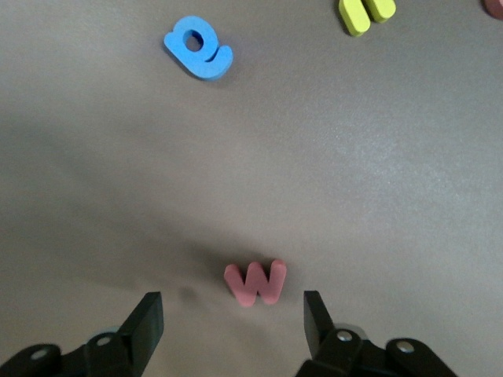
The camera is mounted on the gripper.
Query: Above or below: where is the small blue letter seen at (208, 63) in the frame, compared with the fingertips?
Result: Above.
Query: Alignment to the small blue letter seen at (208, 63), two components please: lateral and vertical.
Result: 1.3 cm to the left, 12.6 cm up.
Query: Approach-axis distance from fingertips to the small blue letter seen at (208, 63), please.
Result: 1.1 cm.
